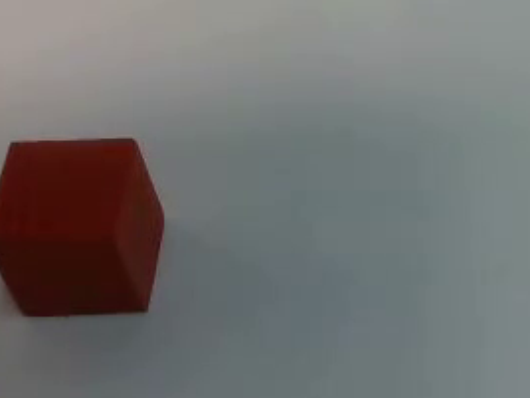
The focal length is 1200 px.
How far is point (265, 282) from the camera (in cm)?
49.1
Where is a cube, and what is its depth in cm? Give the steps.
Location: (74, 226)
Opposite edges: (73, 141), (73, 315)
Apparent size = 315 - 141 = 174 px
Real size ≈ 6.9 cm
Distance from the camera = focal length * real size / apparent size = 1200 * 6.9 / 174 = 47.6 cm
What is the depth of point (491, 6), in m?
0.59
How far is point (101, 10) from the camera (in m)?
0.60
